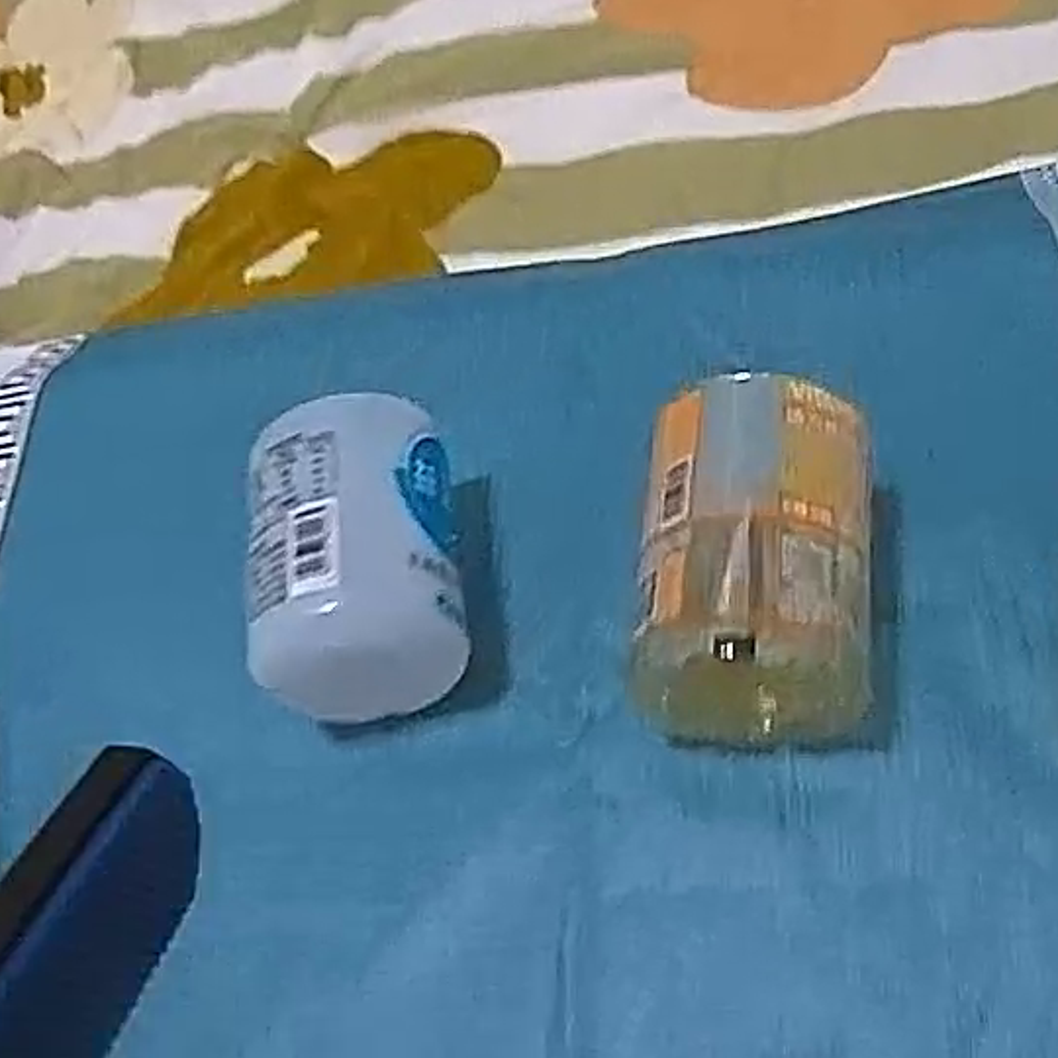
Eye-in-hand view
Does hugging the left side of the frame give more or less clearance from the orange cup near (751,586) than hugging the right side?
More
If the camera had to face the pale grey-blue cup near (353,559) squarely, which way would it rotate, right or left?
Left
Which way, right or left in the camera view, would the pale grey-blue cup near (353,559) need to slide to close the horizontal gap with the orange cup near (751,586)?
Right
